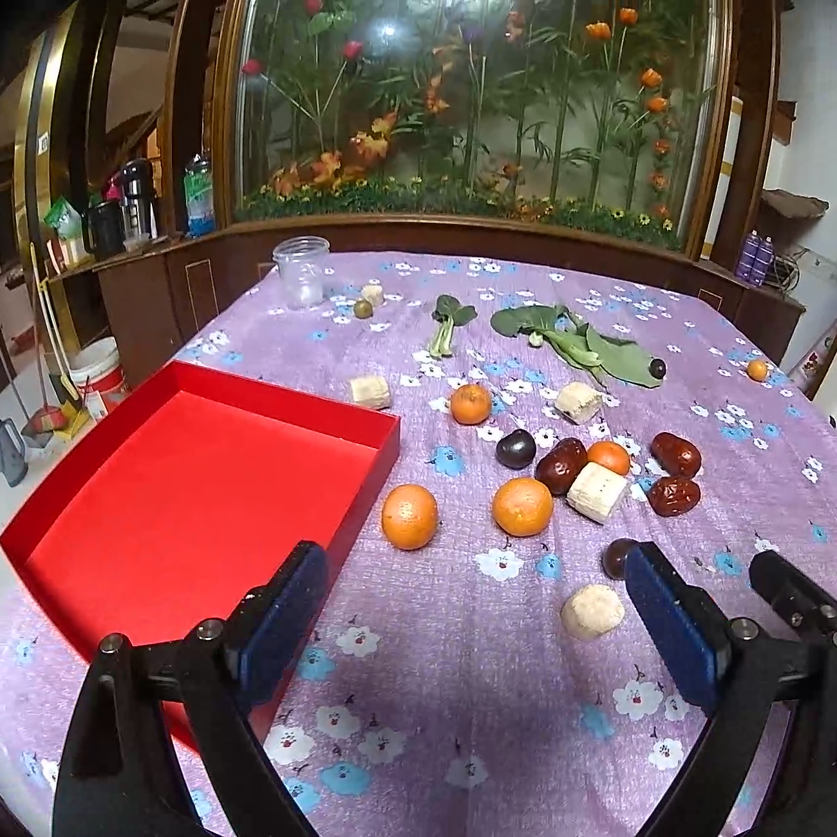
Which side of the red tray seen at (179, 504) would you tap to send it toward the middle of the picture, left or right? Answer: Left
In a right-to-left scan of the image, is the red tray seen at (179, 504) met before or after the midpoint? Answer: After
